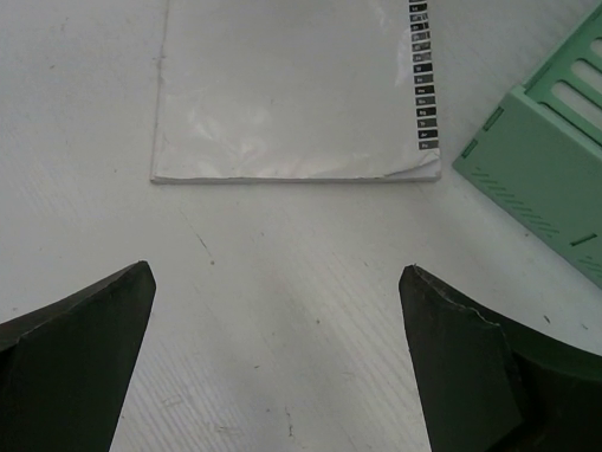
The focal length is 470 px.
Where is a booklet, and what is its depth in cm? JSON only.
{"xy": [283, 64], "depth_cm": 31.2}
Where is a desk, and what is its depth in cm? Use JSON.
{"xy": [271, 407], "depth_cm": 25.9}
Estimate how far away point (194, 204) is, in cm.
29.3
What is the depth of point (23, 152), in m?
0.305
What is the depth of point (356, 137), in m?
0.294
